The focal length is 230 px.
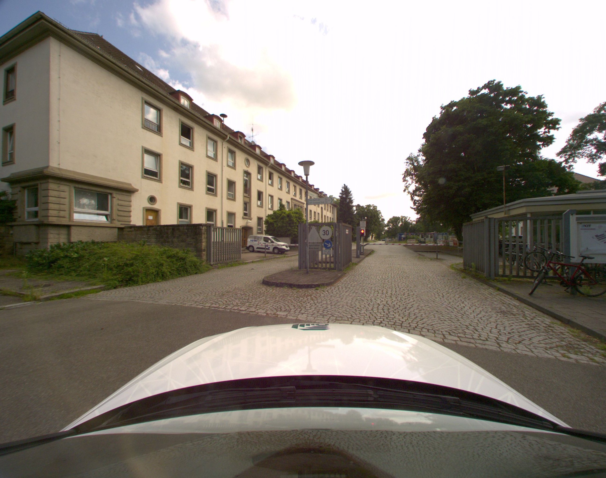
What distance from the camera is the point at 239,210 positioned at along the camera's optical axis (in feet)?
85.9

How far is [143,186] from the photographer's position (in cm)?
1596

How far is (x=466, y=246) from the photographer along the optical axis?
34.6 feet

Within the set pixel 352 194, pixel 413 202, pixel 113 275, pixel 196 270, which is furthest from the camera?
pixel 352 194

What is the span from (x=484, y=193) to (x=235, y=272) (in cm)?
2509

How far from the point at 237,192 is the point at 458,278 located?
902 inches

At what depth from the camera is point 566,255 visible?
6043 mm

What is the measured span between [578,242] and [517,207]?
11.7 m

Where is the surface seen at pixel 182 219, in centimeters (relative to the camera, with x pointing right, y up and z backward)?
(-1067, 155, -1940)

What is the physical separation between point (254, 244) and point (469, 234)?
18.1m

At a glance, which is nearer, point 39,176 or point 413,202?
point 39,176

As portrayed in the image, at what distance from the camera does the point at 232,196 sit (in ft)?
83.6

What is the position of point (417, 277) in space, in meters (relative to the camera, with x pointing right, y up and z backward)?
(4.38, -1.56, -8.98)

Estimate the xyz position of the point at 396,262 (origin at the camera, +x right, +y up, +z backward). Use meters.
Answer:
(5.48, -1.53, -13.95)

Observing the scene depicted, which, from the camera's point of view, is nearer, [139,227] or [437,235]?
[139,227]

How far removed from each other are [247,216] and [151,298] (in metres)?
22.8

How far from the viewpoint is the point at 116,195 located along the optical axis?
14.4 m

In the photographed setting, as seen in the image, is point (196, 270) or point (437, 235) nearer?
point (196, 270)

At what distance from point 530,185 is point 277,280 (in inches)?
1144

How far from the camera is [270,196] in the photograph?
1314 inches

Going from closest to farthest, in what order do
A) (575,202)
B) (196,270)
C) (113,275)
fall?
(113,275) → (196,270) → (575,202)

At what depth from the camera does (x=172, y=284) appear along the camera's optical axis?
834 cm

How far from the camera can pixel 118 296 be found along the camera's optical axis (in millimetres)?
6586
